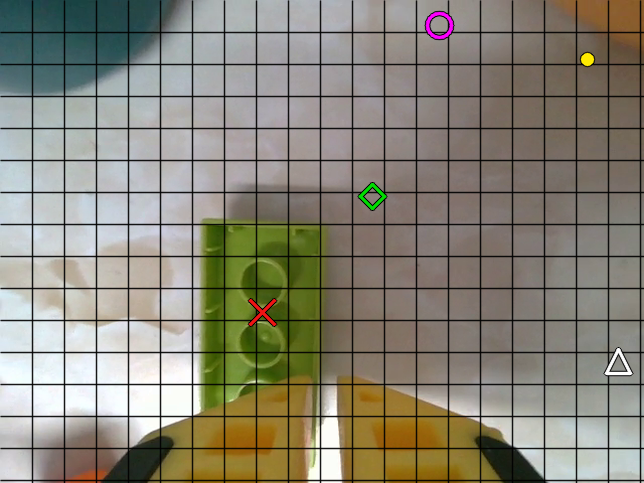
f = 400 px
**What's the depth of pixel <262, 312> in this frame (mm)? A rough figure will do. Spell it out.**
One hundred nine millimetres.

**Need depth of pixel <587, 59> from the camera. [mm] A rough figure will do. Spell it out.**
Ninety-eight millimetres.

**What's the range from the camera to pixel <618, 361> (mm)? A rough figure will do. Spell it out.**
One hundred four millimetres.

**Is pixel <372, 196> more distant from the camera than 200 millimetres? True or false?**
False.

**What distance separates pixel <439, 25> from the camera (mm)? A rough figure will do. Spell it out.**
One hundred two millimetres.

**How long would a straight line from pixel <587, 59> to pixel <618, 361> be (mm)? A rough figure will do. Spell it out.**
Seventy-nine millimetres.

